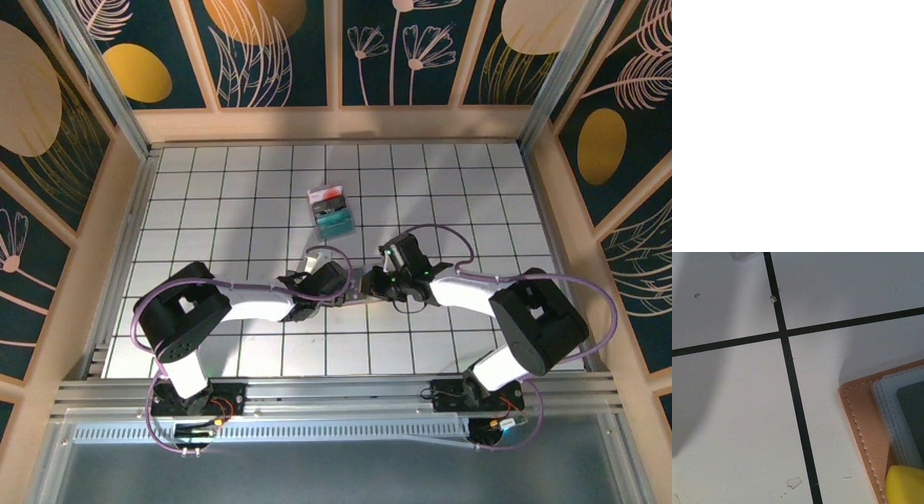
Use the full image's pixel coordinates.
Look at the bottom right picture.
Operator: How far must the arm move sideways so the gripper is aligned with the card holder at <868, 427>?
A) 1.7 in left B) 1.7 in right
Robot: B)
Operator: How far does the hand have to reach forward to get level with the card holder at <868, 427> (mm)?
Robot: 15 mm
